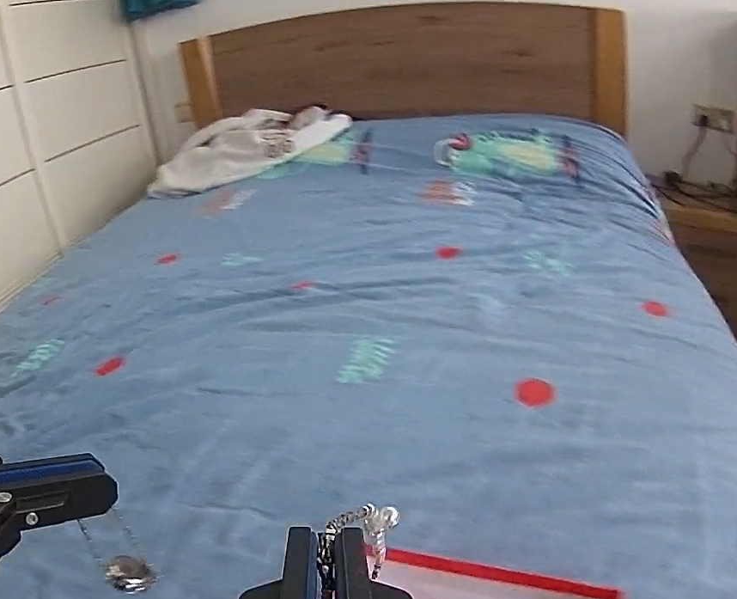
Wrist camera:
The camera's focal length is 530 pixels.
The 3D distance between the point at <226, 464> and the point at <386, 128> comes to 1.25 m.
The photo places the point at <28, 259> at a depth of 1.43 m.
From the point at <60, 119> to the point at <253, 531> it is 1.71 m.
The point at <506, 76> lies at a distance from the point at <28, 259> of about 1.64 m.
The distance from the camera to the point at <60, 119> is 1.54 m.
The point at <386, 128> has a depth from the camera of 1.53 m.
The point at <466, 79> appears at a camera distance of 1.65 m.
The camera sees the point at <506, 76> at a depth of 1.62 m.
